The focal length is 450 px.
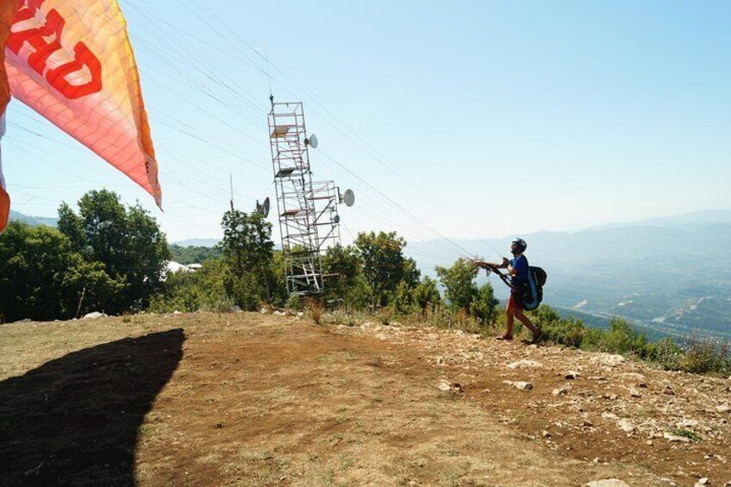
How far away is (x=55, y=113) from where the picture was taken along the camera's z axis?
9.86 meters

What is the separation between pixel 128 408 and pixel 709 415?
7130 millimetres

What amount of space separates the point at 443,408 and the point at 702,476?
2.45m

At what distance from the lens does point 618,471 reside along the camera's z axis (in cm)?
373

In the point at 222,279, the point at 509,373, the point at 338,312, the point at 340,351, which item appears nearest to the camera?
the point at 509,373

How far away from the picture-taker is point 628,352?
9.25 meters

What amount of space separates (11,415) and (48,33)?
712 cm

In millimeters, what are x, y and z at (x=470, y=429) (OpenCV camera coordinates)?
(1081, 1922, 4609)

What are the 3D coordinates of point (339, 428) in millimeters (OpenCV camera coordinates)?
(-284, 2000, 4820)

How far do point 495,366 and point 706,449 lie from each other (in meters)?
3.26

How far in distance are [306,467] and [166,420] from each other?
2.47 metres

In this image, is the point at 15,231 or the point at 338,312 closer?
the point at 338,312

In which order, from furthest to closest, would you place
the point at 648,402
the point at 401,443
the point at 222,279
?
the point at 222,279, the point at 648,402, the point at 401,443

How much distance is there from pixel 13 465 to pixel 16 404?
2239 mm

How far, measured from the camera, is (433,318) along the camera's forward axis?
12750 mm

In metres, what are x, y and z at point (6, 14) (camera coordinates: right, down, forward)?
(-4.55, -2.91, 5.66)

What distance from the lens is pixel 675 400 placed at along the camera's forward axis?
5.48 meters

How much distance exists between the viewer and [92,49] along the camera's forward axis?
910 centimetres

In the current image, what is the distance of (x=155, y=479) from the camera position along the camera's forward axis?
4121 mm

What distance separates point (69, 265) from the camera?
145 feet

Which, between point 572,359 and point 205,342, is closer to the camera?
point 572,359

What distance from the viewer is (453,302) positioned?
168 feet
